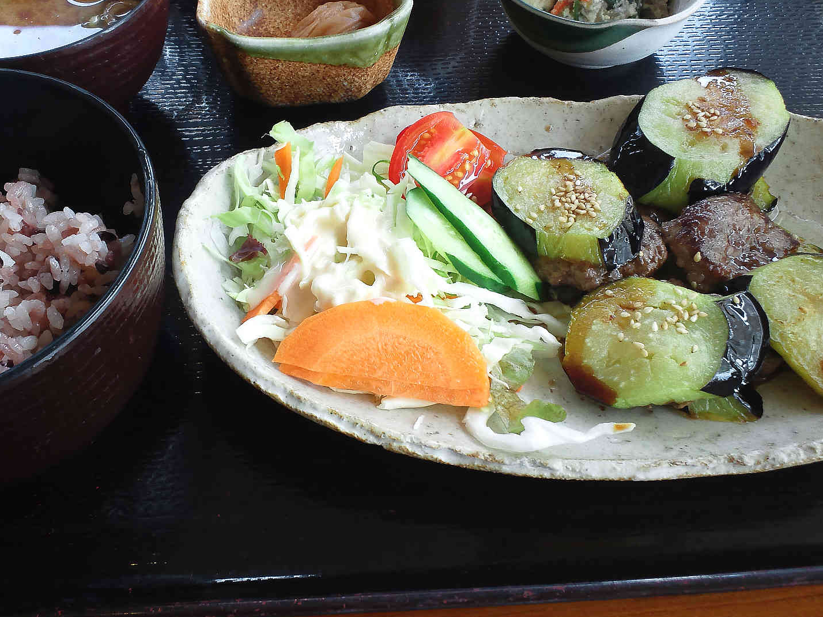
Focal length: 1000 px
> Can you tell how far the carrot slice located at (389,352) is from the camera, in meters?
About 0.295 m.
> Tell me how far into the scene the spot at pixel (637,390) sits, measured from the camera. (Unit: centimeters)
28.7 cm, roughly.
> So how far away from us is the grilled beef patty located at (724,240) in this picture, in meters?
I'd estimate 0.319 m.
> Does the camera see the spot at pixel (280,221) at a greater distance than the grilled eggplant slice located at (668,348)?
yes
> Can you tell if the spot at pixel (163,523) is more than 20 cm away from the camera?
yes
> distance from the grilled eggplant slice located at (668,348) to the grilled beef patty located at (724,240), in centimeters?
Roughly 5.3 cm.
